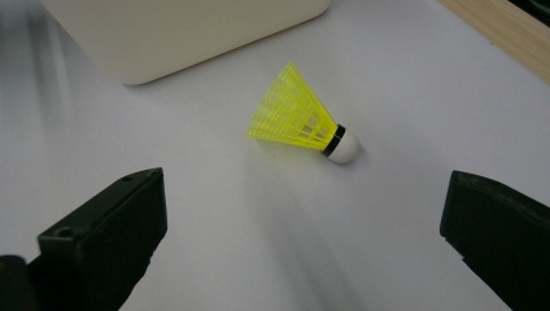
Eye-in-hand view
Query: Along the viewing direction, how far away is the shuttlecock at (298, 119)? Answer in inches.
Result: around 8.0in
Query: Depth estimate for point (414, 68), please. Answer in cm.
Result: around 26.5cm
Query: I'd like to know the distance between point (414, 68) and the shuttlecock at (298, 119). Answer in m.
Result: around 0.142m
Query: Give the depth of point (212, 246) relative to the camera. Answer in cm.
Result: around 19.9cm
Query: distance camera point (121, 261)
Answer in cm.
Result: around 6.5cm
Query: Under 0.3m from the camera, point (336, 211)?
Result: yep
